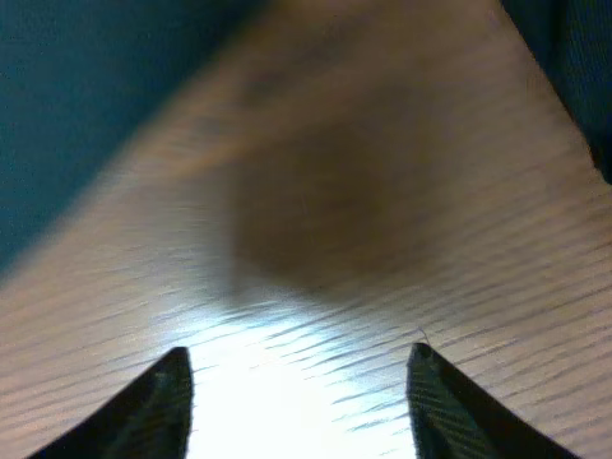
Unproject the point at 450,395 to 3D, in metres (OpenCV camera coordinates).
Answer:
(0.024, 0.028, 0.070)

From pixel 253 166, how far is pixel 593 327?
0.354ft

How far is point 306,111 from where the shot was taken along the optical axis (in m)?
0.114

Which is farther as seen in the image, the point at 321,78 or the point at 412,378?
the point at 321,78

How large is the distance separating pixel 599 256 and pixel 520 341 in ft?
0.105

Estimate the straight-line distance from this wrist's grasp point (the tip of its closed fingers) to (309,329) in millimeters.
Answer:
29

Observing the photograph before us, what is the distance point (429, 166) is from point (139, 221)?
0.278ft

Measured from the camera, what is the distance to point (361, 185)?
0.383 feet

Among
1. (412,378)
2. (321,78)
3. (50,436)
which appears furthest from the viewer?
(50,436)

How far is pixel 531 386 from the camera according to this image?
0.123 metres

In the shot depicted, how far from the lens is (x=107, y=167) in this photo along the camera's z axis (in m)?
0.119

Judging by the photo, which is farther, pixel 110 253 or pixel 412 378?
pixel 110 253

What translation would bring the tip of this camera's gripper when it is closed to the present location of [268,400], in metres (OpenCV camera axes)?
(-0.009, 0.019, 0.033)

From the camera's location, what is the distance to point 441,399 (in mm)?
74

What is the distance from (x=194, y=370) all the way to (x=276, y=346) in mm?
27

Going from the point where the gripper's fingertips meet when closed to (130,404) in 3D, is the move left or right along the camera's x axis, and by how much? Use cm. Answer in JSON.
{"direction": "left", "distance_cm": 2.6}

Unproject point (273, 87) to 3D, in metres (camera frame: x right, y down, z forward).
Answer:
(-0.009, -0.039, 0.114)

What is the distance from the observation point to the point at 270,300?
123mm

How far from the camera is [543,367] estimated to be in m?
0.122

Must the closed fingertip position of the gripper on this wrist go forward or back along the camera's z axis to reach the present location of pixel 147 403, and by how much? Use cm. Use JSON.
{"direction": "back", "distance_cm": 2.7}

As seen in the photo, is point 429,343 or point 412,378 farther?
point 429,343

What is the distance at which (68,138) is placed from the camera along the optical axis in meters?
0.118

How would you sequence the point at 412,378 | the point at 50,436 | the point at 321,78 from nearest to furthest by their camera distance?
the point at 412,378 → the point at 321,78 → the point at 50,436

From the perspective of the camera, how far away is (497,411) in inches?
2.54

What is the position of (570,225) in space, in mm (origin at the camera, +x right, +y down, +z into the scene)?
(73, -1, 116)

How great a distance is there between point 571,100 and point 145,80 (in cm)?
11.5

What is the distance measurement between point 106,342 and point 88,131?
6.4 cm
